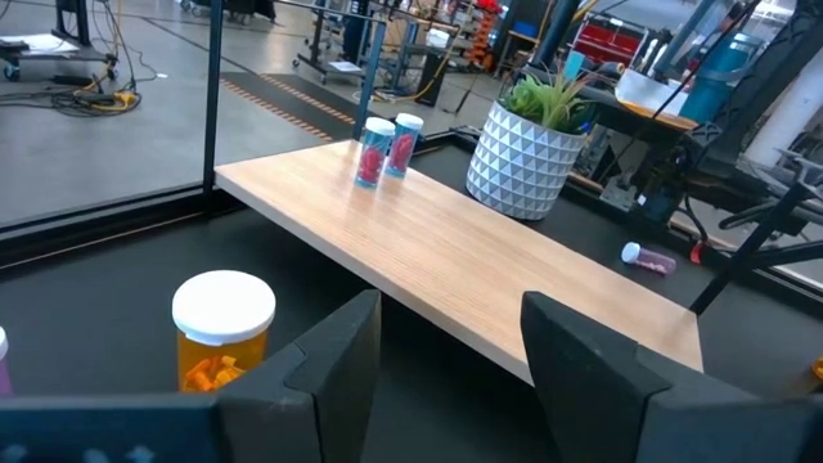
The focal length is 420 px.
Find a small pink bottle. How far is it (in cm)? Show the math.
Position in the image: (635, 256)
Edge pixels: (622, 250), (676, 267)
Size in the image = sqrt((676 - 622)**2 + (267 - 250)**2) = 57 px
True size ~ 7.9 cm
Distance from the camera = focal length * true size / size in the image = 420 * 7.9 / 57 = 58.2 cm
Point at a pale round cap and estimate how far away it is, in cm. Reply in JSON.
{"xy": [224, 297], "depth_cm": 19.4}
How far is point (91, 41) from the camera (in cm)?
226.8
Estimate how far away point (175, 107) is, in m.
2.09
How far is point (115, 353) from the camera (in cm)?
25.3
